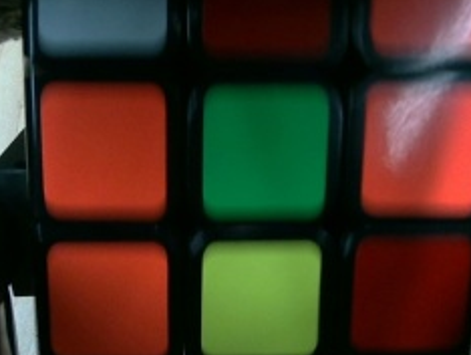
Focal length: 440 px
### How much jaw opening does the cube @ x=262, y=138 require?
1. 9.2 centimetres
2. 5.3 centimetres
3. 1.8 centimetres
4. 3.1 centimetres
3

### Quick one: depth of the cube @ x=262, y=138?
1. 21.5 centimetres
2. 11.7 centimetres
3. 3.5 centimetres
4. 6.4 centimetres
4

